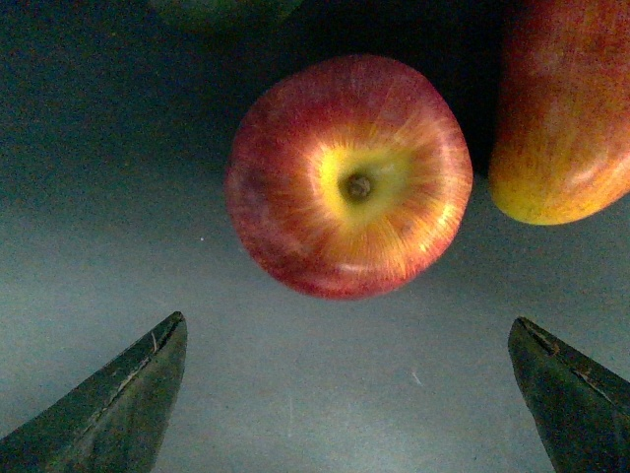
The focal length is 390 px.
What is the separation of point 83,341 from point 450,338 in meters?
0.177

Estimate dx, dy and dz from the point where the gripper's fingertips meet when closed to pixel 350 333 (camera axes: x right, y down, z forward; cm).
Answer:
(0.9, 2.1, 8.7)

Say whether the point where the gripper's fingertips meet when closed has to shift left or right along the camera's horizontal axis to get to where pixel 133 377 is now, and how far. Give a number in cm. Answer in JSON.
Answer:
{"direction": "left", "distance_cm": 4.3}

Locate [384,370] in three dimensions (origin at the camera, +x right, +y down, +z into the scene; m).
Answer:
(0.033, 0.062, 0.190)

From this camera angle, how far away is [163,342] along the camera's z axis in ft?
0.278

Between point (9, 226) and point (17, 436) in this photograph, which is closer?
point (17, 436)

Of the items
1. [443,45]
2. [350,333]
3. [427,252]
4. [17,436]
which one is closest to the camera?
[17,436]

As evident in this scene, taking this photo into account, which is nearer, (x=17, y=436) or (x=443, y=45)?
(x=17, y=436)

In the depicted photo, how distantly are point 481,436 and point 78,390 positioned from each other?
0.191 metres

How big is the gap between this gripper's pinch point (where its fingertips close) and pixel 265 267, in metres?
0.033

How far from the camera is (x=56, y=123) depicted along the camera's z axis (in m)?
0.171

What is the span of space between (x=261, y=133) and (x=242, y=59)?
0.074 meters

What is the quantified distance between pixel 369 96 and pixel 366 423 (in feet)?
0.512

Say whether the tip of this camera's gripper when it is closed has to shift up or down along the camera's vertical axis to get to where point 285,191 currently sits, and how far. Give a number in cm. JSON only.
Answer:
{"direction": "up", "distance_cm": 3.7}

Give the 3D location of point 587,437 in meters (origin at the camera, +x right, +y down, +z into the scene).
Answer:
(0.053, 0.038, 0.075)

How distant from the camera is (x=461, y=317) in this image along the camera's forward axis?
18.5 centimetres

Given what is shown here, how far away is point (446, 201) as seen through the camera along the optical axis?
114 mm

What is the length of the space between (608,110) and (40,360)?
255 millimetres

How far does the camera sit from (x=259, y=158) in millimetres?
112

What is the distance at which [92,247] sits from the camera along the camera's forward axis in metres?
0.181

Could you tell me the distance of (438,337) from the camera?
7.35 inches

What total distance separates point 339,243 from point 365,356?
0.095 metres

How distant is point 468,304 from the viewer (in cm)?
18.4

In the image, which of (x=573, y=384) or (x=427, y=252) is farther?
(x=427, y=252)

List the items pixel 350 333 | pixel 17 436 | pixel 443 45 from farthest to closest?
pixel 350 333, pixel 443 45, pixel 17 436

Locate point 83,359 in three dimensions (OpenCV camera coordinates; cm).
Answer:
(-11.3, 5.7, 18.9)

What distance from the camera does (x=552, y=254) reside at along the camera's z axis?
0.180 m
